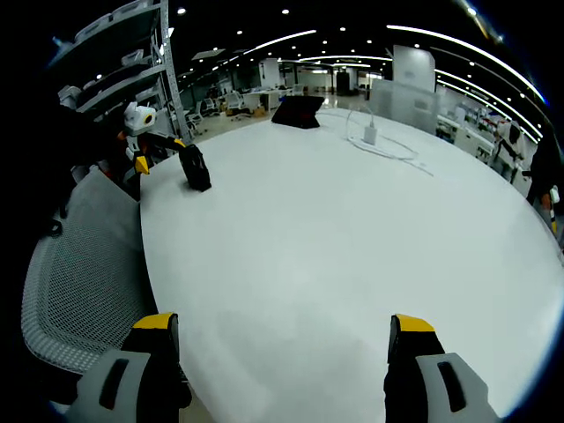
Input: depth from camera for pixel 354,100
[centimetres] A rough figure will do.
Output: 408cm
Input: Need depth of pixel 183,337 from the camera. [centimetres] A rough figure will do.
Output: 15cm
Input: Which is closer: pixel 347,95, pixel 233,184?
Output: pixel 233,184
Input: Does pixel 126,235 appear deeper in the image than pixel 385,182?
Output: no
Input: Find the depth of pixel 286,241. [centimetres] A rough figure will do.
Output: 24cm
